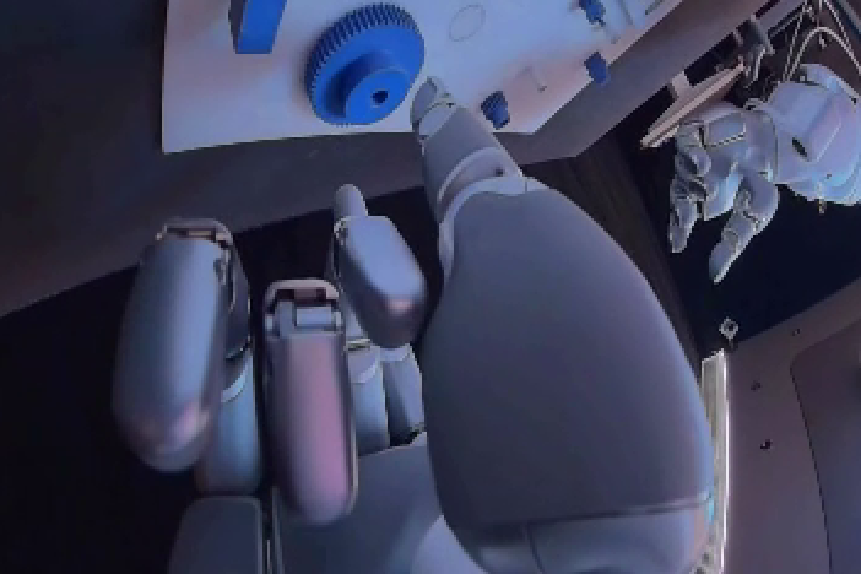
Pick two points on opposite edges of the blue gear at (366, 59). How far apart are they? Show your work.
Physical span ≈ 5.4 cm
Edges: (334, 123), (394, 5)
Span in the image = sqrt((394 - 334)^2 + (123 - 5)^2) = 132 px
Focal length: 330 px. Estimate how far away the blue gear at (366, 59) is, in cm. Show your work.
Distance = focal length * physical span / span in the image = 330 * 5.4 / 132 = 13.5 cm
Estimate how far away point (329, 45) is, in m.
0.121
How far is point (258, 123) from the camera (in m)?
0.147
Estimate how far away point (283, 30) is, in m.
0.110
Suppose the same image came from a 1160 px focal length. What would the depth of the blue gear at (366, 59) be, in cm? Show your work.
Distance = focal length * physical span / span in the image = 1160 * 5.4 / 132 = 47.5 cm
